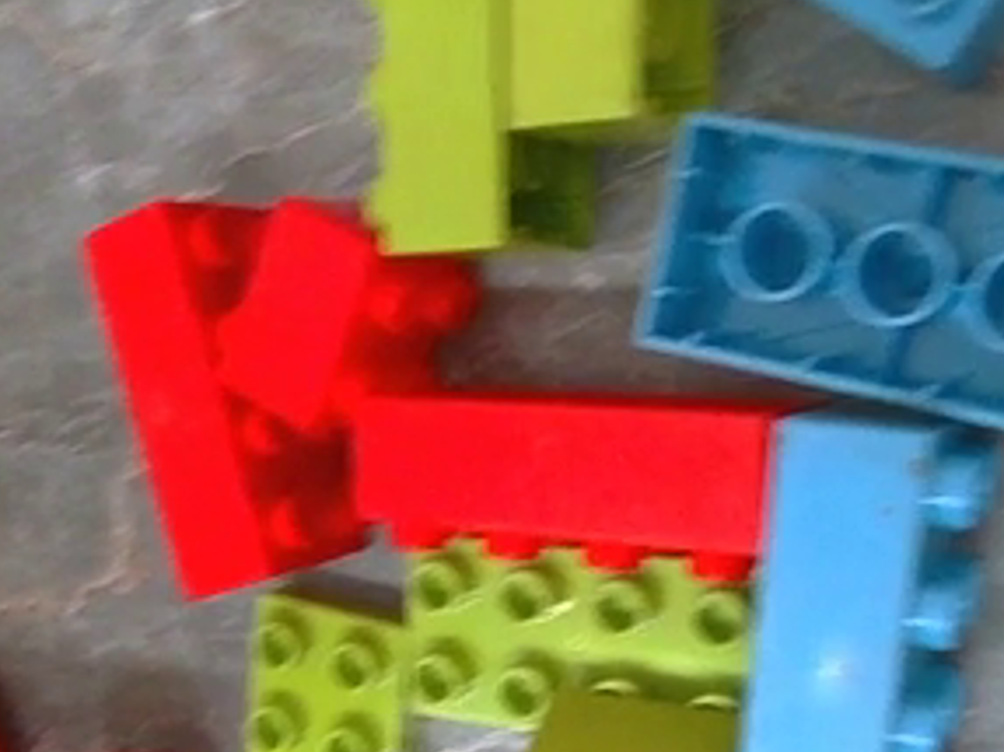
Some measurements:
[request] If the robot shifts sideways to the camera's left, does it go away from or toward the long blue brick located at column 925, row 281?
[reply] away from
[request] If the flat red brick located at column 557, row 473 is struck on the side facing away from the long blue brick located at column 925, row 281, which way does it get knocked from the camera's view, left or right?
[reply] right
